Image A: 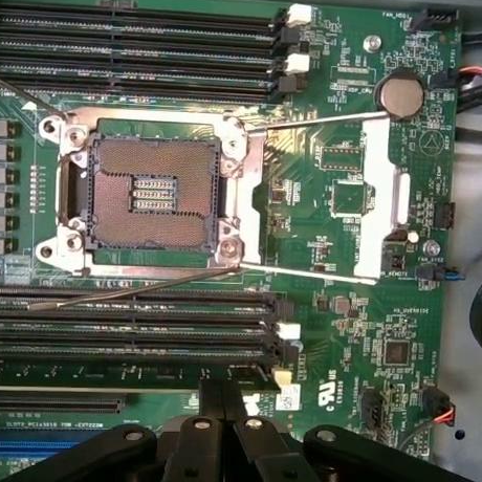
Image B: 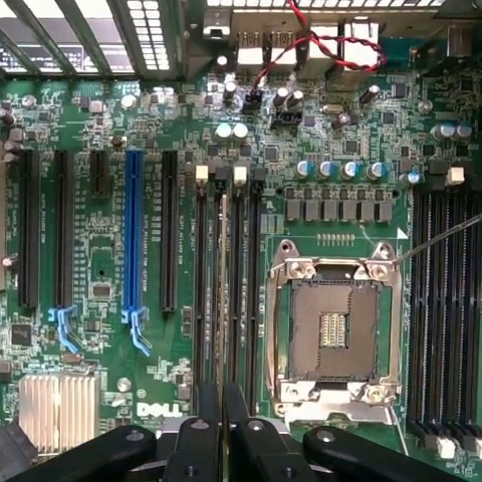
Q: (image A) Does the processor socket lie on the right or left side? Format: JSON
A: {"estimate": "left"}
